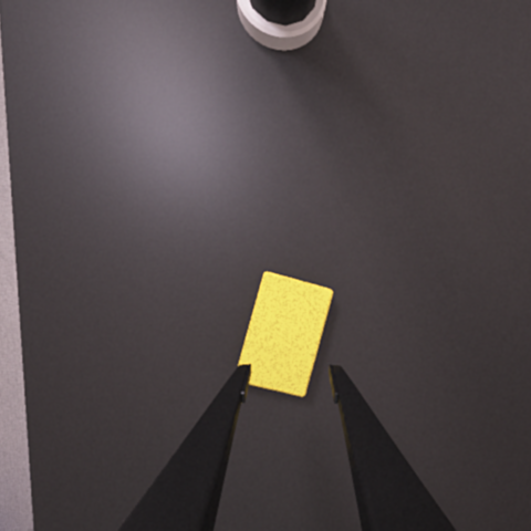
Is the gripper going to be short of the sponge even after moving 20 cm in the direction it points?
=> No
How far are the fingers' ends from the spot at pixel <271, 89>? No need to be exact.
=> 28 cm
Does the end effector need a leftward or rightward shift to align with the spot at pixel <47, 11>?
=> Left
